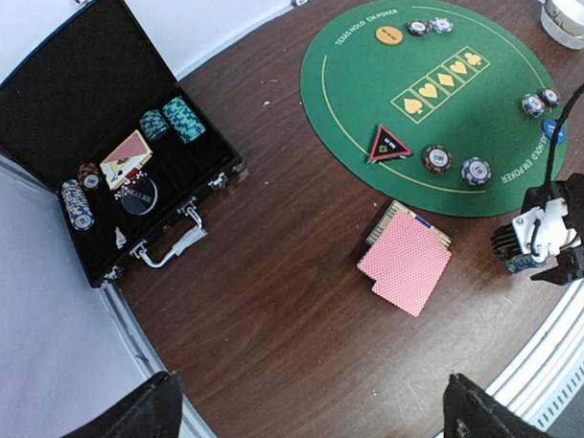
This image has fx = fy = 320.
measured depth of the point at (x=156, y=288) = 431 mm
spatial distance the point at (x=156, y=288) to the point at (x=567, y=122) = 737 mm
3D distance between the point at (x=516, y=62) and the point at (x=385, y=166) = 371 mm
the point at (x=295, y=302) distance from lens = 398 mm
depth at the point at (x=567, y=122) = 411 mm
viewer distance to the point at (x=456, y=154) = 422 mm
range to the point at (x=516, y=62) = 460 mm
